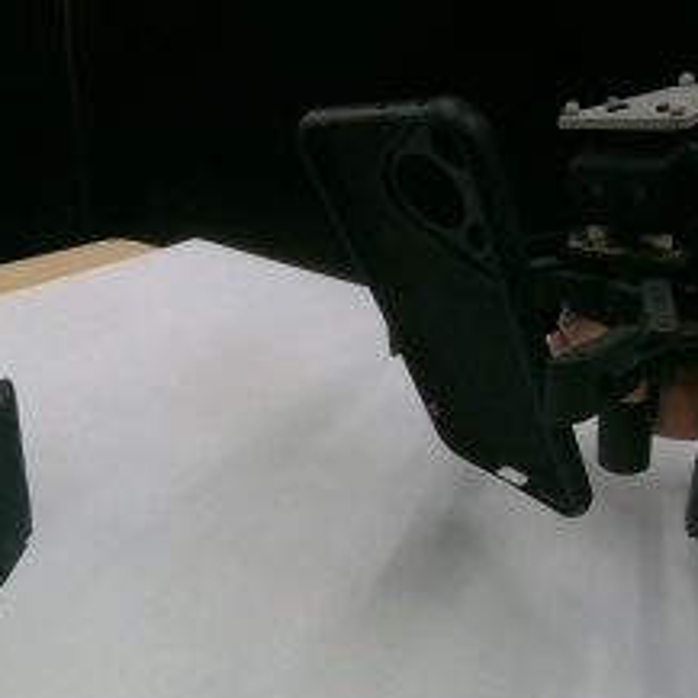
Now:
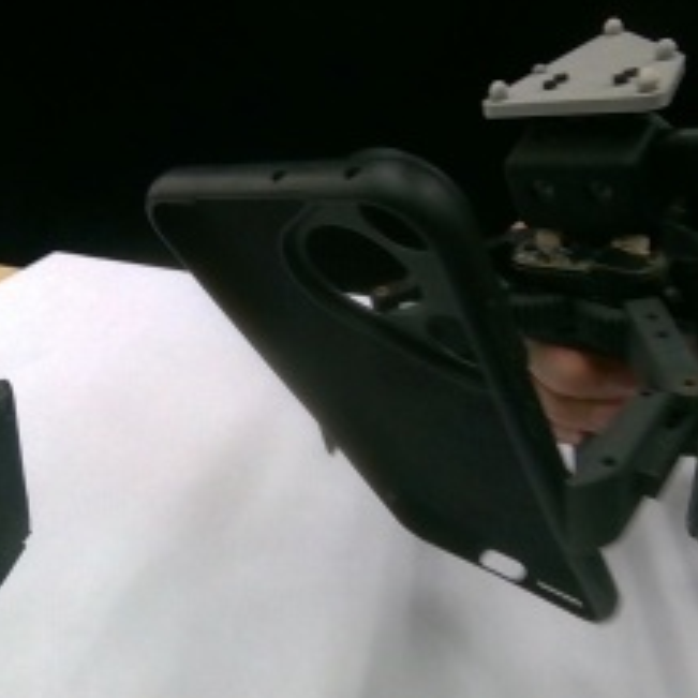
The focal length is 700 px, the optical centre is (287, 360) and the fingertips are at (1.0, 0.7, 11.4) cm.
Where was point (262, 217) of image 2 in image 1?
[370, 141]
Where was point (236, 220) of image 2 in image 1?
[349, 144]
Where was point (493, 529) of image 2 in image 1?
[506, 440]
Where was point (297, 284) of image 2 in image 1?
[386, 200]
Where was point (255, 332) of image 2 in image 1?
[351, 243]
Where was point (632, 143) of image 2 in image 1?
[664, 156]
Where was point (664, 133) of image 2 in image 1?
[693, 153]
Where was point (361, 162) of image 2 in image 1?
[428, 97]
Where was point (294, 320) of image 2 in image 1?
[380, 232]
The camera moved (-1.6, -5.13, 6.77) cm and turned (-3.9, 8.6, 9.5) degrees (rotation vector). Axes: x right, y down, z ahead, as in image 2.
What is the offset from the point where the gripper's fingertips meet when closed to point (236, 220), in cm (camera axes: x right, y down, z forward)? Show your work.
Match in image 1: (349, 144)
Lens distortion: small
Without the rotation = (349, 144) rotated by (3.9, -8.6, -9.5) degrees = (203, 92)
Shift in y = 92 - 220 = -128 px
Pixels from centre = 92 - 360 = -268 px
Depth = (focal length * move down - pixels from centre * move ahead) / shift = (700 * (-5.13) - (-268) * 6.77) / (-128) = (-3591 - (-1814.36)) / (-128) = -1776.64 / (-128) = 13.9 cm
Right of the camera = (x - centre x) * depth / focal length = (236 - 287) * 13.9 / 700 = -1.0 cm
Down from the camera = (y - centre y) * depth / focal length = (220 - 360) * 13.9 / 700 = -2.8 cm
Offset = (right, down, depth) - fingertips = (-1.0, -2.8, 13.9) - (1.0, 0.7, 11.4) = (-2.0, -3.5, 2.5) cm
Between the fingers? no
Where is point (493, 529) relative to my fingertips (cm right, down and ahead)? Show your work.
Match in image 1: (506, 440)
Lens distortion: small
Without the rotation = (506, 440) rotated by (3.9, -8.6, -9.5) degrees = (401, 363)
Shift in y = 363 - 529 = -166 px
Pixels from centre = 363 - 360 = 3 px
Depth = (focal length * move down - pixels from centre * move ahead) / shift = (700 * (-5.13) - 3 * 6.77) / (-166) = (-3591 - 20.31) / (-166) = -3611.31 / (-166) = 21.8 cm
Right of the camera = (x - centre x) * depth / focal length = (493 - 287) * 21.8 / 700 = 6.4 cm
Down from the camera = (y - centre y) * depth / focal length = (529 - 360) * 21.8 / 700 = 5.3 cm
Offset = (right, down, depth) - fingertips = (6.4, 5.3, 21.8) - (1.0, 0.7, 11.4) = (5.4, 4.6, 10.4) cm
Between the fingers? no
